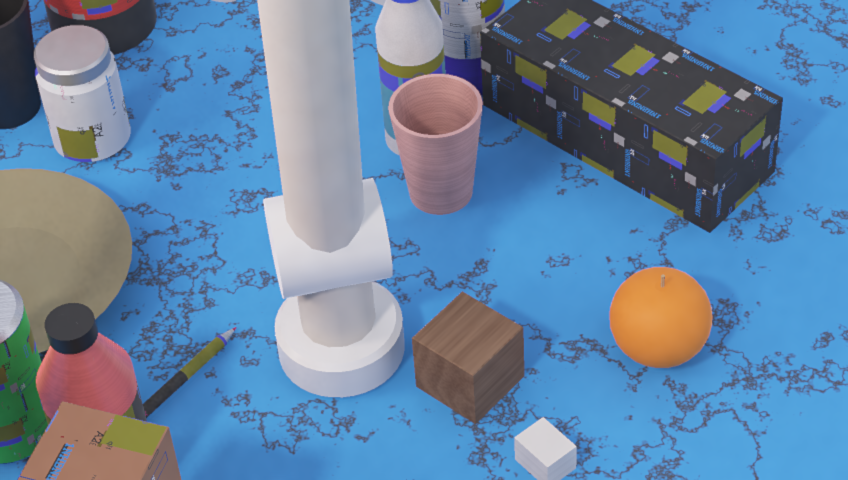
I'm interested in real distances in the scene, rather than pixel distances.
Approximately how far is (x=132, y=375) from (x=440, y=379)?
216 mm

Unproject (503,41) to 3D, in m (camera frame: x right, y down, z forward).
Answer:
(0.060, -0.149, 1.455)

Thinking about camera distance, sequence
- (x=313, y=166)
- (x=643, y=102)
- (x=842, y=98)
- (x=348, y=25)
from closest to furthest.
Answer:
(x=348, y=25) → (x=313, y=166) → (x=643, y=102) → (x=842, y=98)

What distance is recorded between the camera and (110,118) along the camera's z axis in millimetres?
1473

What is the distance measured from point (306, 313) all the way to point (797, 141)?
0.421m

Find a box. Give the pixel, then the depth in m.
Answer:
(632, 105), 1.400 m

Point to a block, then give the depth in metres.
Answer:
[545, 451], 1.259 metres

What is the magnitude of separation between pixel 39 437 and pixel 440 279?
0.305 m

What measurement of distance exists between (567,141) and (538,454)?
30.3 centimetres

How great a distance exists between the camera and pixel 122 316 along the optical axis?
1.390 m

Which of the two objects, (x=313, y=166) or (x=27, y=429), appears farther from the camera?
(x=27, y=429)

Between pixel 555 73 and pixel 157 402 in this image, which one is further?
pixel 555 73

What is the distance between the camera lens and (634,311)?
1294mm

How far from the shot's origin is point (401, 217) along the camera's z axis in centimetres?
144.3

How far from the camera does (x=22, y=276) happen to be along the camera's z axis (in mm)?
1416

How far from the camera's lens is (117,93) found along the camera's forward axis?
147.0 centimetres

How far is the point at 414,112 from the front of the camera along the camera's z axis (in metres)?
1.429

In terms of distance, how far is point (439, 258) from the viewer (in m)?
1.412

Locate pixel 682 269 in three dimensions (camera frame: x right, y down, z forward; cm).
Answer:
(18.5, 2.1, 139.3)
